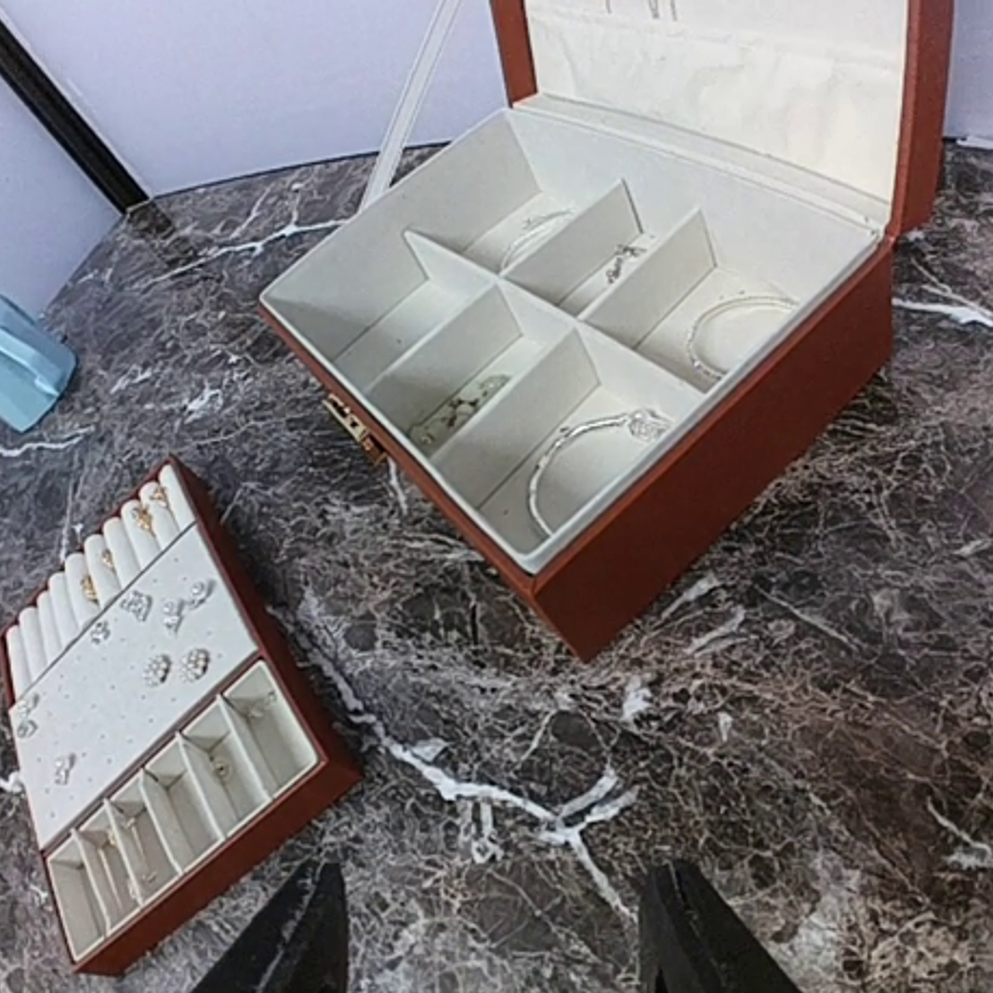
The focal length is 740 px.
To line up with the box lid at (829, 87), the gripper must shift right.
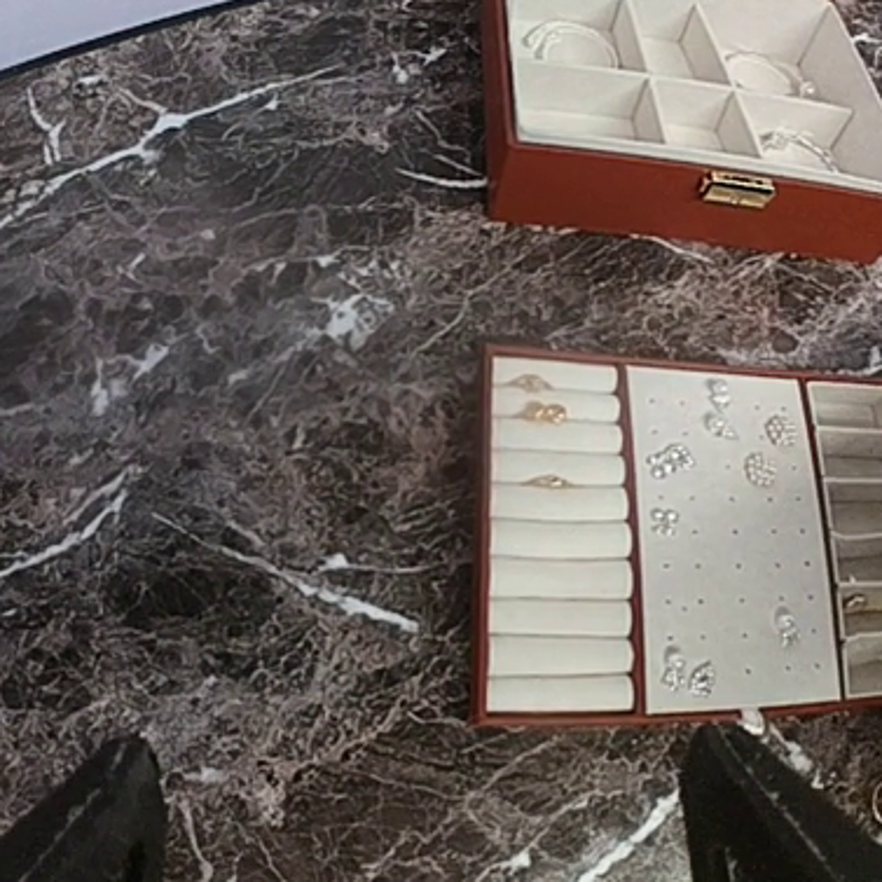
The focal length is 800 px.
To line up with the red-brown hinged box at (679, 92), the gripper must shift right.
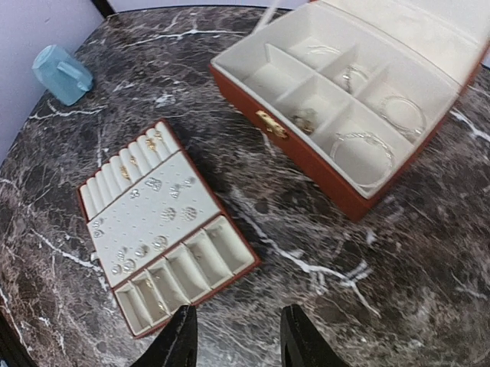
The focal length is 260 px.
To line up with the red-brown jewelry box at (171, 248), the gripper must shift left.
